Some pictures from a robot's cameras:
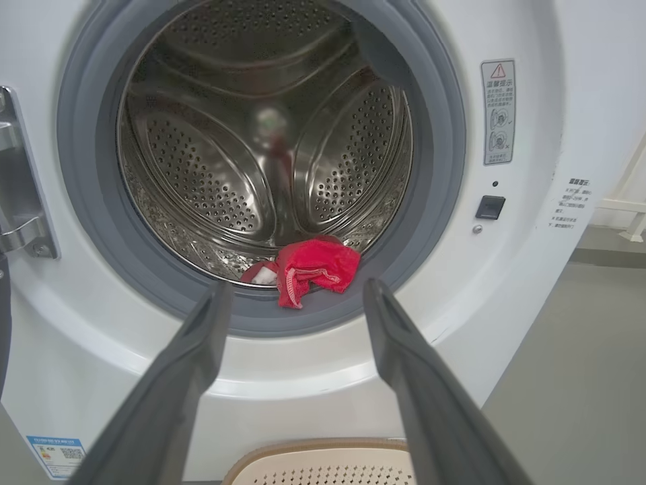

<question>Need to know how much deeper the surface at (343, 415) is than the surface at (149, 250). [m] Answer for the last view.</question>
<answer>0.076</answer>
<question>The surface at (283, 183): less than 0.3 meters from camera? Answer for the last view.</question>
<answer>no</answer>
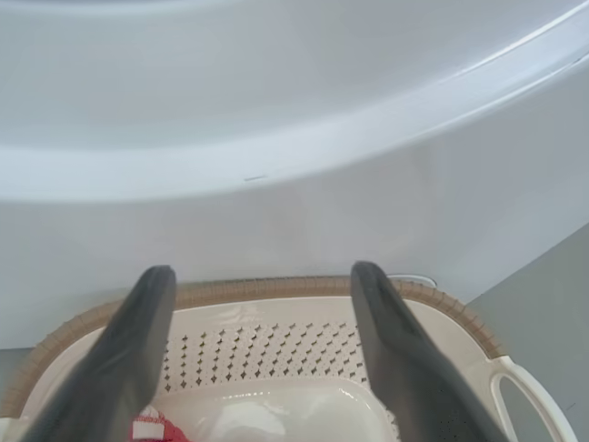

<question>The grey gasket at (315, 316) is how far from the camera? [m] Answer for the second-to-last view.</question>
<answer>0.344</answer>
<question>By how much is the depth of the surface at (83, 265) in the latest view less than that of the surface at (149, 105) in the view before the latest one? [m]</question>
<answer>0.316</answer>
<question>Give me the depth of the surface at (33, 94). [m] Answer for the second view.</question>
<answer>0.157</answer>
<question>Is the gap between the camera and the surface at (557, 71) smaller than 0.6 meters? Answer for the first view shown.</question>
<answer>yes</answer>
